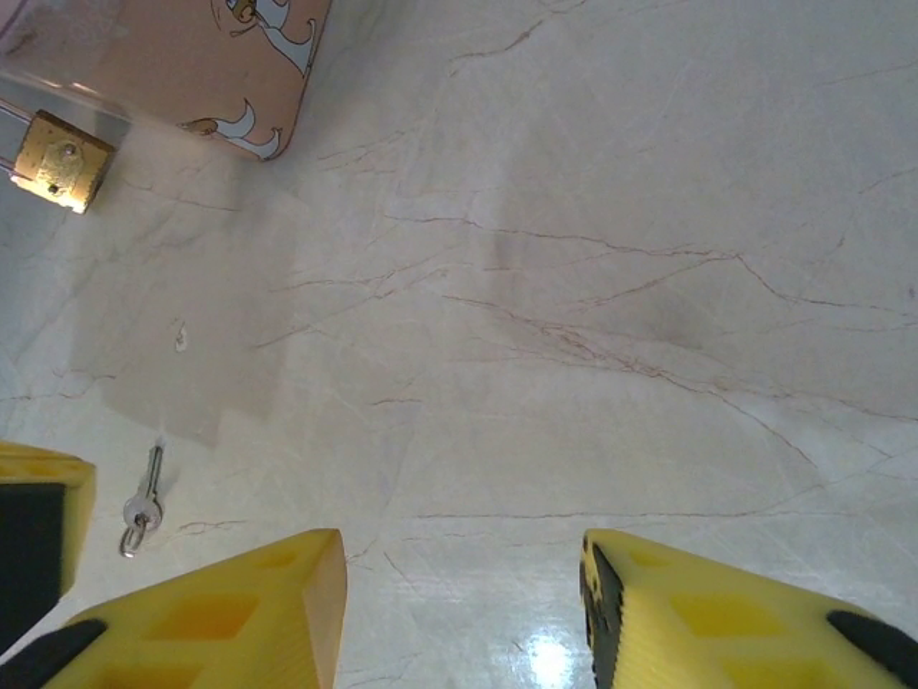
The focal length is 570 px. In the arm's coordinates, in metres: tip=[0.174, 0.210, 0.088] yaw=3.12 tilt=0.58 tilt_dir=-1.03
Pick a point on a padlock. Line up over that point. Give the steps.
Padlock: pixel (62, 161)
Spot straight below the gripper: (548, 469)
Offset right in the picture ~ -0.175 m
Offset up in the picture ~ 0.109 m
Picture right, in the arm's axes = (cos(yaw), sin(yaw)) = (cos(3.12), sin(3.12)) = (-1.000, 0.022)
Picture up, in the arm's axes = (-sin(yaw), cos(yaw)) = (-0.022, -1.000)
Move = offset right * picture right + offset up * picture up = -0.175 * (-1.000, 0.022) + 0.109 * (-0.022, -1.000) = (0.173, -0.113) m
New position = tip + move = (0.174, 0.210) + (0.173, -0.113) = (0.347, 0.097) m
Distance to move = sqrt(0.173**2 + (-0.113)**2) = 0.207 m
Lined up to begin with (within 0.02 m)? 0.207 >= 0.02, so no
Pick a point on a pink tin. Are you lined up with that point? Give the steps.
Pink tin: pixel (217, 59)
Spot straight below the gripper: (548, 469)
Offset right in the picture ~ -0.082 m
Offset up in the picture ~ 0.117 m
Picture right, in the arm's axes = (cos(yaw), sin(yaw)) = (cos(3.12), sin(3.12)) = (-1.000, 0.022)
Picture up, in the arm's axes = (-sin(yaw), cos(yaw)) = (-0.022, -1.000)
Move = offset right * picture right + offset up * picture up = -0.082 * (-1.000, 0.022) + 0.117 * (-0.022, -1.000) = (0.079, -0.119) m
New position = tip + move = (0.174, 0.210) + (0.079, -0.119) = (0.253, 0.091) m
Distance to move = sqrt(0.079**2 + (-0.119)**2) = 0.143 m
Lined up (within 0.02 m)? 0.143 >= 0.02, so no
